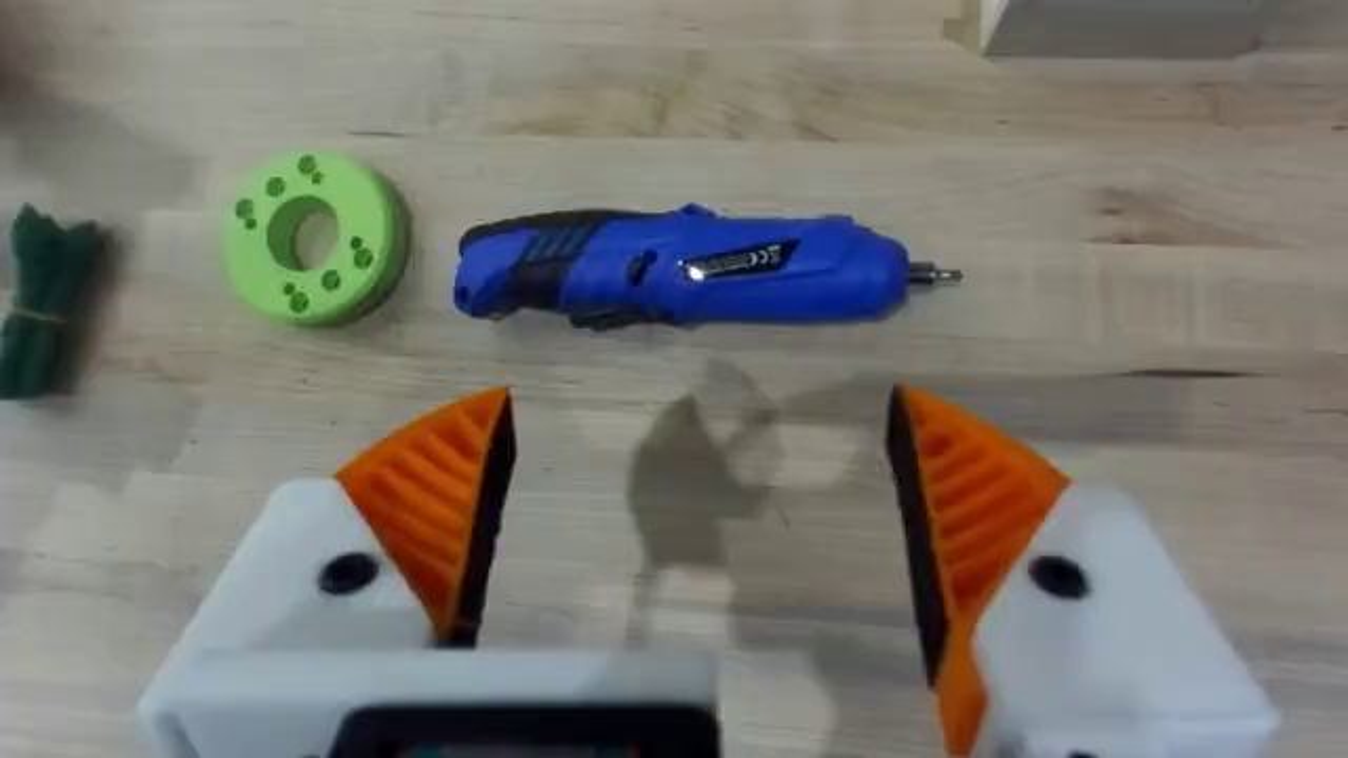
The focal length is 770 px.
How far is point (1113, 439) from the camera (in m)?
0.344
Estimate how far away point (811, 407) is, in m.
0.361
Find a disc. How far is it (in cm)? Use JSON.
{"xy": [316, 238], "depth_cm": 39.5}
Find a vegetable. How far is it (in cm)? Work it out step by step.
Location: (43, 295)
Endpoints: (42, 394), (61, 223)
Size in pixels = √((61 − 42)² + (394 − 223)²) = 172 px
Real size ≈ 8.9 cm
Depth = focal length × real size / size in pixels = 770 × 8.9 / 172 = 39.8 cm
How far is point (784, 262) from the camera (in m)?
0.326
